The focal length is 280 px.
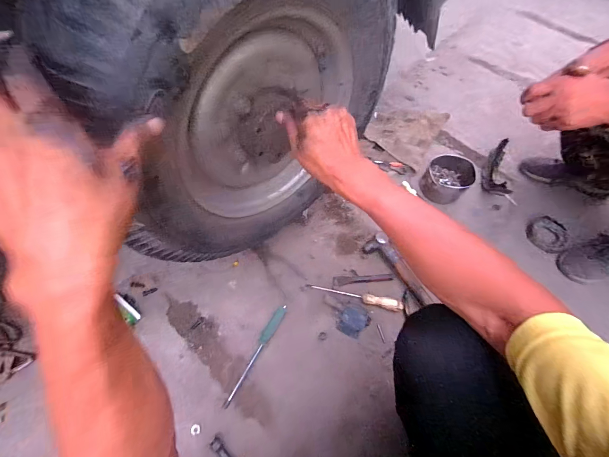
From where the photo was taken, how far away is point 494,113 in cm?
101.9

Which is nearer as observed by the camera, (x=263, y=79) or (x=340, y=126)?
(x=340, y=126)

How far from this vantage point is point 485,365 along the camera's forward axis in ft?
1.077

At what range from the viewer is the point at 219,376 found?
659mm

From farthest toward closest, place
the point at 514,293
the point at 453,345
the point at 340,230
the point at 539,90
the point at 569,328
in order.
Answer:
the point at 340,230, the point at 539,90, the point at 453,345, the point at 514,293, the point at 569,328

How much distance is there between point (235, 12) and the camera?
274 mm

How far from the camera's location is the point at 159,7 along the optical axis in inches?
8.86

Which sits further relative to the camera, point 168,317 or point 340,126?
point 168,317

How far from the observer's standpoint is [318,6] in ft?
1.146

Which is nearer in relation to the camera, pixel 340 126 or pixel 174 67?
pixel 174 67

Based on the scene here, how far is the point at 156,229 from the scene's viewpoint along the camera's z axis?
37.8 cm

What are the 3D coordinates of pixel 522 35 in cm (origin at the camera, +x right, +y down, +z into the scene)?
(95.7, -84.5, 122.8)

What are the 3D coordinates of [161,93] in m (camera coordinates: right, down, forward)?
(-0.138, -0.131, 0.271)

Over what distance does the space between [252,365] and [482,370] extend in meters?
0.501

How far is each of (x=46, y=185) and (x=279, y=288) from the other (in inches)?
24.15

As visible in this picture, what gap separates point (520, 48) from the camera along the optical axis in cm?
120.6

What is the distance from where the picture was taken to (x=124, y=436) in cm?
22.4

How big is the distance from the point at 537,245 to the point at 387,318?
0.521m

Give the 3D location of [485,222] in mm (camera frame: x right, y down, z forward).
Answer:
(537, -19, 832)

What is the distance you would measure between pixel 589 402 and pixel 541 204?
944mm

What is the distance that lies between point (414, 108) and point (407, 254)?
95.6cm

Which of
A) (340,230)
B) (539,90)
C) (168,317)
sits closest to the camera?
(539,90)

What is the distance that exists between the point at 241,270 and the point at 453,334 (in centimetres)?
55.3
